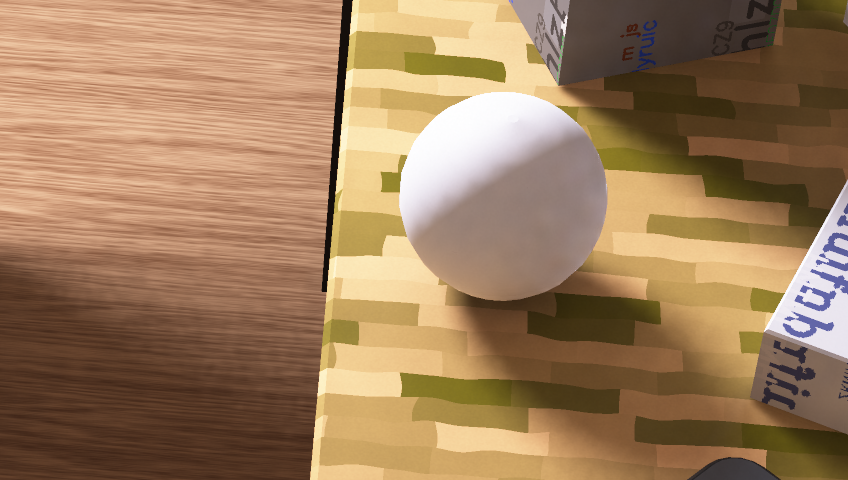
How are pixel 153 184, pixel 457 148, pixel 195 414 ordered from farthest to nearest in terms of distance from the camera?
pixel 153 184 > pixel 195 414 > pixel 457 148

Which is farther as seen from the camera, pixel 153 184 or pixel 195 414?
pixel 153 184

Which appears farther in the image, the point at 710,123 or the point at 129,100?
the point at 129,100

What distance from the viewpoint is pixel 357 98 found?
0.94 meters

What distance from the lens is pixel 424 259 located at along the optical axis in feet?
2.85

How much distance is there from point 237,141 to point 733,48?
3.166 ft

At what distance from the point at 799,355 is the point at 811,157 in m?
0.11

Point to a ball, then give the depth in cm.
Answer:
(503,196), 84.8 cm

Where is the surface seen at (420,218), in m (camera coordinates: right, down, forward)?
(-0.001, -0.006, 0.861)

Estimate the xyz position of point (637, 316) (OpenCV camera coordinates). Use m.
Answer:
(0.059, 0.021, 0.887)

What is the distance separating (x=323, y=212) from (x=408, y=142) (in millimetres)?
943

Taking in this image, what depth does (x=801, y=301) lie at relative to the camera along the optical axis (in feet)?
2.81

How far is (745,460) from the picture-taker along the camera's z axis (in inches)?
33.07

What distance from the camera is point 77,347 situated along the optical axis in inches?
70.11

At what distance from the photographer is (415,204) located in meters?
0.86

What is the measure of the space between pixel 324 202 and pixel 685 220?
972 mm

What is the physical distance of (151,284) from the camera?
182.0 cm

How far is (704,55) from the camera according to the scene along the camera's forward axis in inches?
38.06
